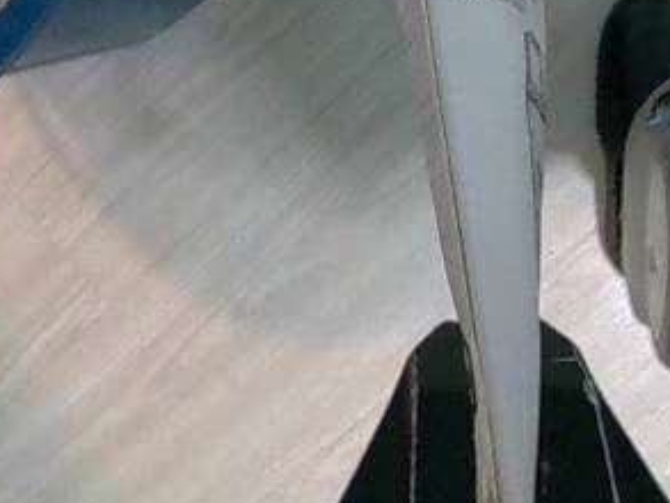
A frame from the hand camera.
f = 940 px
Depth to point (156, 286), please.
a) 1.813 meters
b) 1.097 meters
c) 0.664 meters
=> c) 0.664 meters
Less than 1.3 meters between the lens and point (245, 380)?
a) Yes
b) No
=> a) Yes
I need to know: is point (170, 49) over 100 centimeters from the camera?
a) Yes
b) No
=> b) No
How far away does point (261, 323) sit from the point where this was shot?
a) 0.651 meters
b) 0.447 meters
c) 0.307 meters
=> a) 0.651 meters
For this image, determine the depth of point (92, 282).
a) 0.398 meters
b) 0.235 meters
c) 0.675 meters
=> c) 0.675 meters
